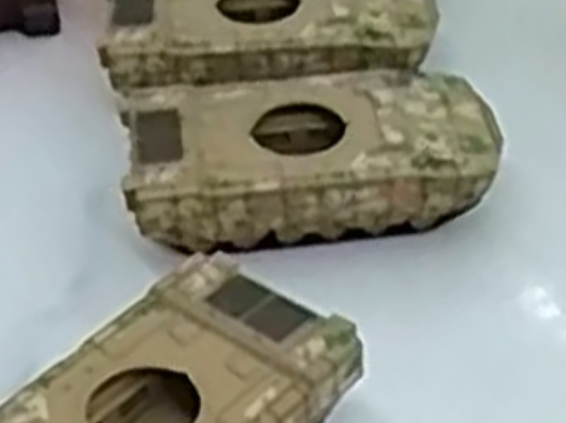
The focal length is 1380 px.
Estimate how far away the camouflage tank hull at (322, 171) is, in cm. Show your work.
Opposite edges: (123, 176), (502, 145)
True size ≈ 10.2 cm
Size in the image = √((502 − 123)² + (176 − 145)²) = 380 px
Distance from the camera = focal length × true size / size in the image = 1380 × 10.2 / 380 = 37.0 cm
